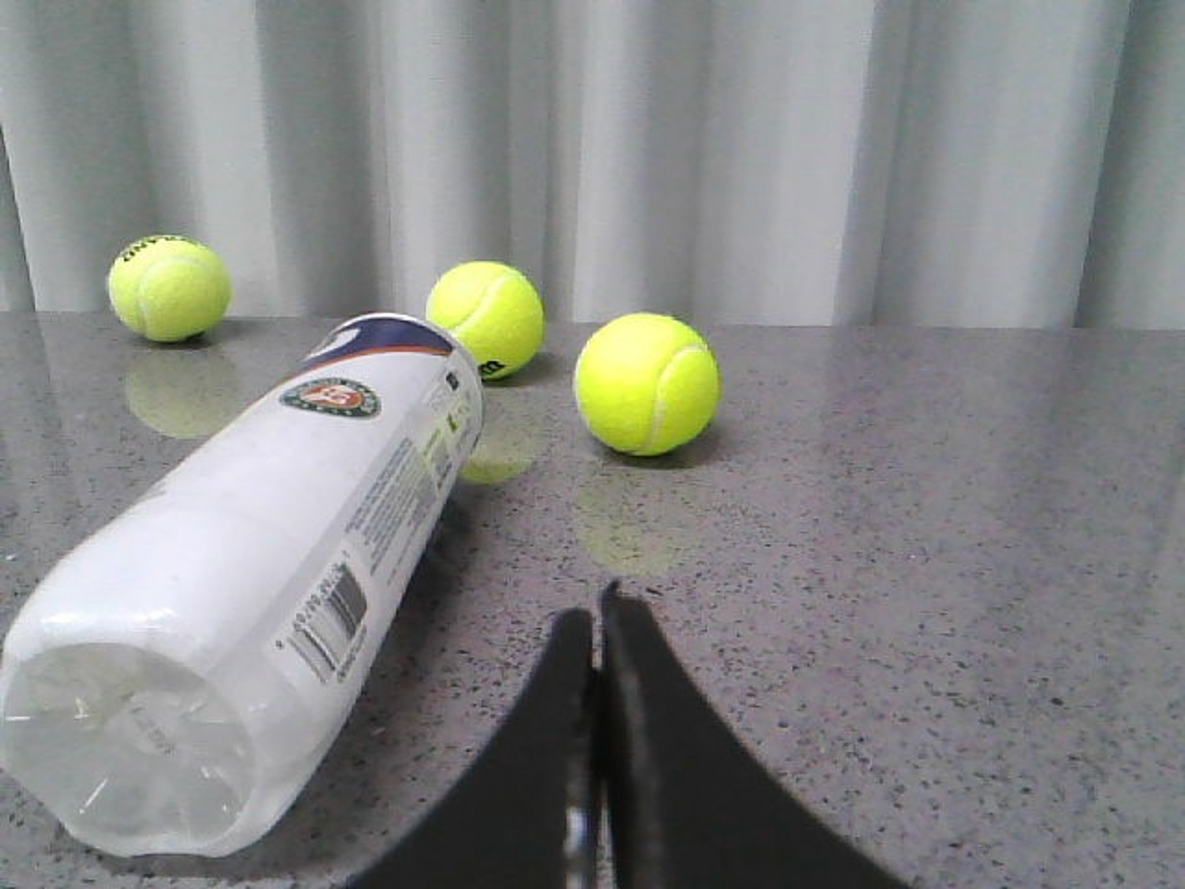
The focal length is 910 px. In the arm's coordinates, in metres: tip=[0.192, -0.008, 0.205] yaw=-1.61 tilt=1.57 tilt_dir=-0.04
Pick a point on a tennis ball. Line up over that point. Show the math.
Tennis ball: at (648, 375)
Spot straight below the gripper: below the picture
Error right in the picture ≈ 0.020 m
Error up in the picture ≈ 0.284 m
Picture right, in the arm's axes = (cos(yaw), sin(yaw)) = (cos(-1.61), sin(-1.61)) = (-0.039, -0.999)
Picture up, in the arm's axes = (-sin(yaw), cos(yaw)) = (0.999, -0.039)
Move = error right * picture right + error up * picture up = 0.020 * (-0.039, -0.999) + 0.284 * (0.999, -0.039) = (0.283, -0.031) m
Goal = tip + move = (0.192, -0.008) + (0.283, -0.031) = (0.475, -0.039) m
Distance to move = sqrt(0.283^2 + (-0.031)^2) = 0.285 m
Already lined up (within 0.02 m)? 0.285 >= 0.02, so no
